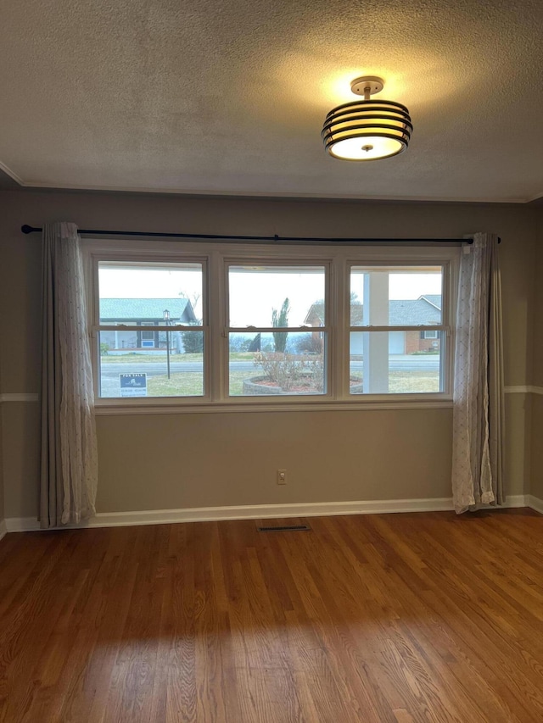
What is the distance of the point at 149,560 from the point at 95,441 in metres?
0.96

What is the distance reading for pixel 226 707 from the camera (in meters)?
1.93

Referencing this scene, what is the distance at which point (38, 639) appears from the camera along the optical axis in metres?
2.34

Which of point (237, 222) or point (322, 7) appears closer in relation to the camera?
point (322, 7)

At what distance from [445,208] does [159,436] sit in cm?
291

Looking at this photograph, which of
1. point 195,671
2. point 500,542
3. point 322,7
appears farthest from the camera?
point 500,542

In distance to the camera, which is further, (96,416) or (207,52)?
(96,416)

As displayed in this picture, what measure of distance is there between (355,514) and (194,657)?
6.56 ft

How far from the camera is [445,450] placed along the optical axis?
13.3ft

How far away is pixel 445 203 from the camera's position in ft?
12.7

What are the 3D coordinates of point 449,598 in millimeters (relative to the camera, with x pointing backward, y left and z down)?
(-2705, -990, 1323)

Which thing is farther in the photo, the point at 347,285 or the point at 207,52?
the point at 347,285

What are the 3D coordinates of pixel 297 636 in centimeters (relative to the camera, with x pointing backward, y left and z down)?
(-238, -13, 134)

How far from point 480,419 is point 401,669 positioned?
2228mm

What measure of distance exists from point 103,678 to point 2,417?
2.12m

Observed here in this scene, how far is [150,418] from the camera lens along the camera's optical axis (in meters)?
3.73

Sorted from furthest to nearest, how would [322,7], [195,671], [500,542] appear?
[500,542]
[195,671]
[322,7]

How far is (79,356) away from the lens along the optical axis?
344 cm

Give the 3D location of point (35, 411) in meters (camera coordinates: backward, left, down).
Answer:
(-3.56, 1.73, 0.37)

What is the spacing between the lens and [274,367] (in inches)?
154

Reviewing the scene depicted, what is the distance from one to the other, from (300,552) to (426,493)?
1.35 metres

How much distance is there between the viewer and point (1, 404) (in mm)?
3518

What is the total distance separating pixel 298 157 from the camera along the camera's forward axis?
2.85 meters
